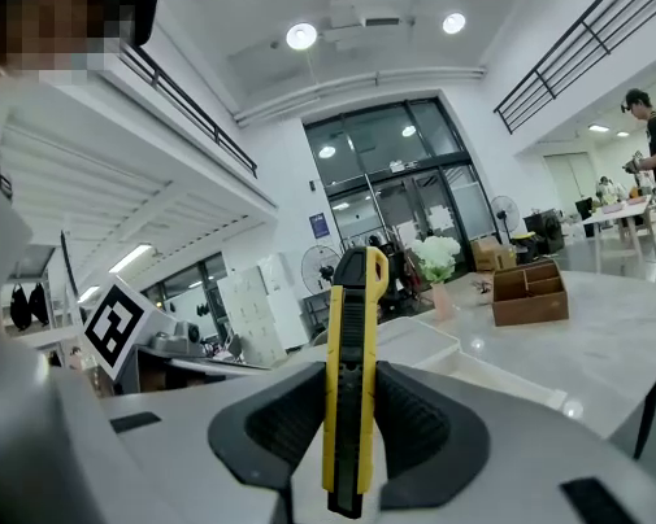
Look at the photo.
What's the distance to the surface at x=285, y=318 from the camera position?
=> In camera coordinates, the surface at x=285, y=318 has a depth of 3.26 m.
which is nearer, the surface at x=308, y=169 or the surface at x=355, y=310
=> Of the surface at x=308, y=169 and the surface at x=355, y=310, nearest the camera position is the surface at x=355, y=310.
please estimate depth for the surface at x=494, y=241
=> The surface at x=494, y=241 sits 2.98 m from the camera.
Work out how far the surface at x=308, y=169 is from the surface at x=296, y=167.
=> The estimated distance from the surface at x=296, y=167 to the surface at x=308, y=169 is 0.24 m.
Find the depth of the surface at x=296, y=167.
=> The distance from the camera to the surface at x=296, y=167 is 3.71 m.
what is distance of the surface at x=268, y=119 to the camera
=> From the viewpoint of this photo, the surface at x=268, y=119 is 3.72 m away.
